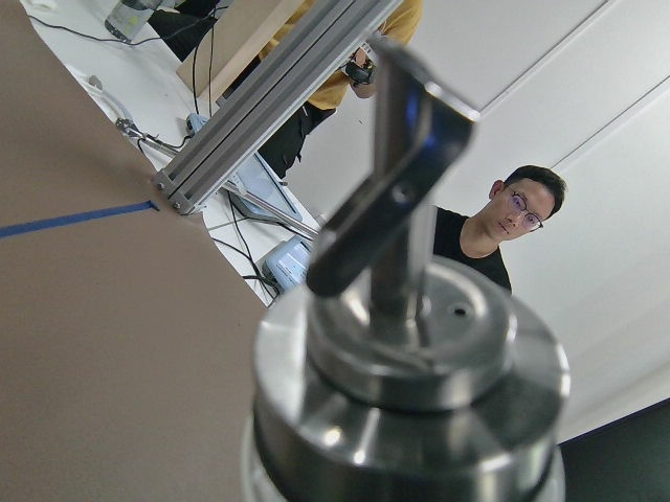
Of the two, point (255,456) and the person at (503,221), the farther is the person at (503,221).
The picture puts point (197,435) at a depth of 429 millimetres.
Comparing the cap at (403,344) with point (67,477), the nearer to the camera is the cap at (403,344).
